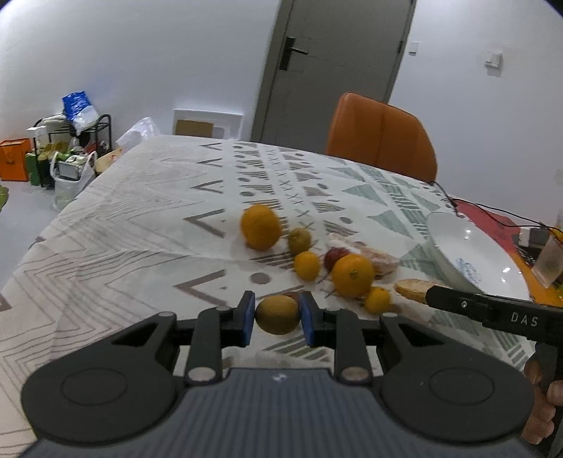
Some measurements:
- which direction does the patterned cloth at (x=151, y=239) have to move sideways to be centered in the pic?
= right
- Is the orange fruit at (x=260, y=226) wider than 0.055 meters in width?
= nope
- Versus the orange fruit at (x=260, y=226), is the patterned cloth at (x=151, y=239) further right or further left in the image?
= left
